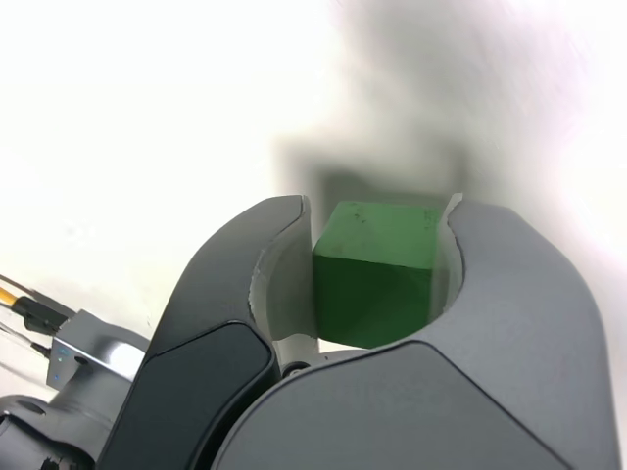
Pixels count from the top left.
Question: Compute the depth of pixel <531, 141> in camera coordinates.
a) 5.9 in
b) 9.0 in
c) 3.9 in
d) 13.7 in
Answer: a) 5.9 in

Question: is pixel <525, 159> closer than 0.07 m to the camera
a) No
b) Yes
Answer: a) No

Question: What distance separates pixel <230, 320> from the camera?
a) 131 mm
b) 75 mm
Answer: b) 75 mm

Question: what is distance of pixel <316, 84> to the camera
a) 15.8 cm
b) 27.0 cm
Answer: a) 15.8 cm

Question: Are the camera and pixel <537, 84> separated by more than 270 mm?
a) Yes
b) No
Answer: b) No

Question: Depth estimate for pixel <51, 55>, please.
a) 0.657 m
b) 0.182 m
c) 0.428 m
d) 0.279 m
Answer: b) 0.182 m

